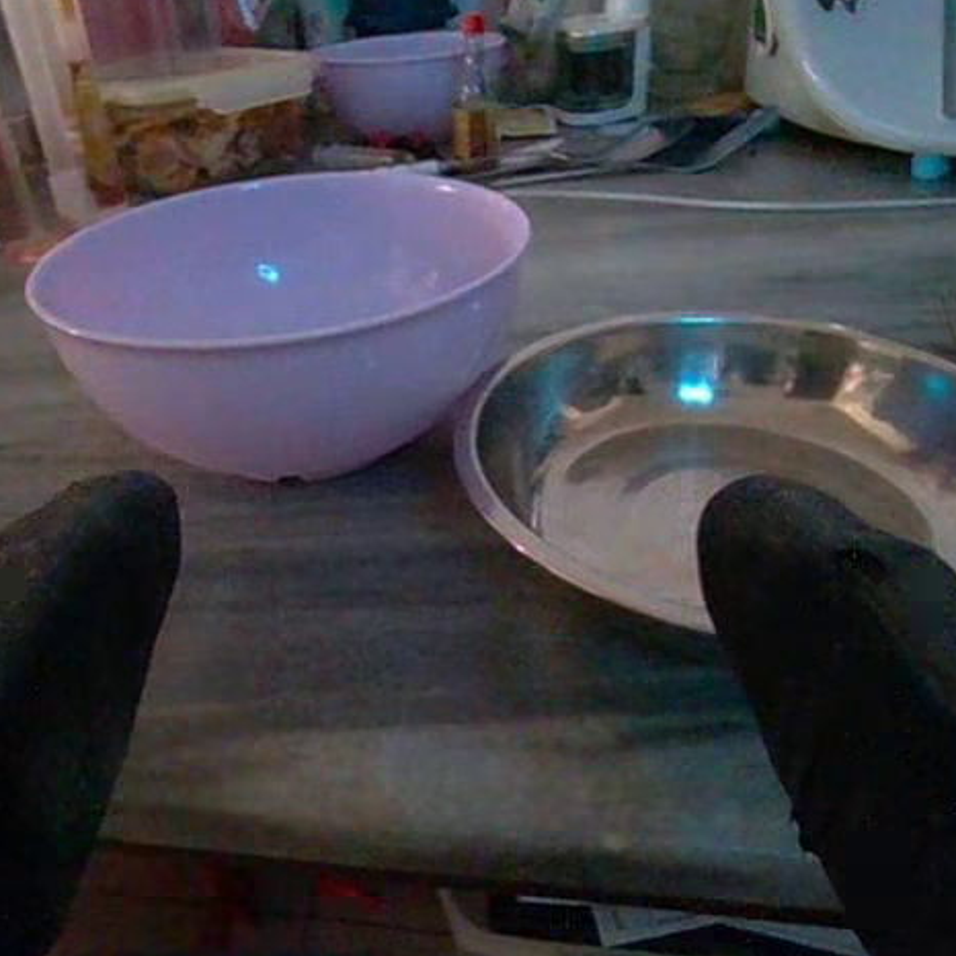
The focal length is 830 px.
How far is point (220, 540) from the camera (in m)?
0.233
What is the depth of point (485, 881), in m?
0.151
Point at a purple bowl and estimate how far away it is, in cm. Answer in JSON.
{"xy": [280, 316], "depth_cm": 31.5}
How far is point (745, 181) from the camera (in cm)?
48.9
